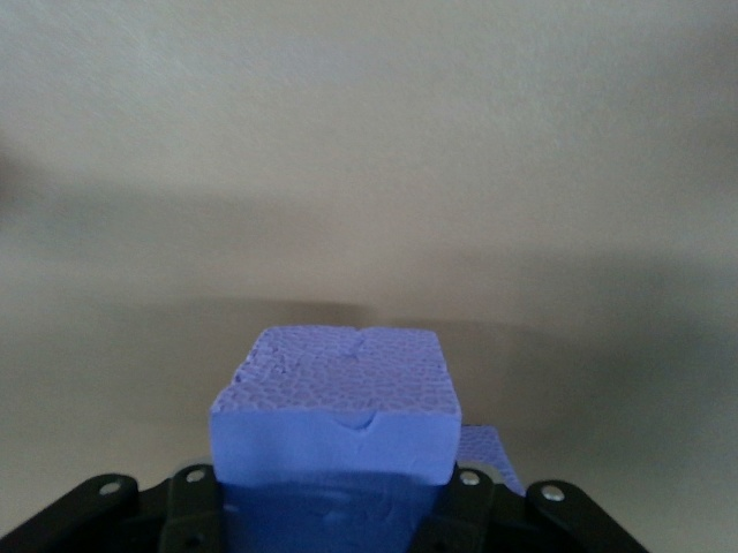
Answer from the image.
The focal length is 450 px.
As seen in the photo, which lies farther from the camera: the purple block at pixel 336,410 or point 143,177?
point 143,177
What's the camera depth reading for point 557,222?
7.9 in
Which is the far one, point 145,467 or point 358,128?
point 145,467
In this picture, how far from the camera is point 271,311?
8.3 in
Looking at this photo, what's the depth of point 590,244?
8.0 in
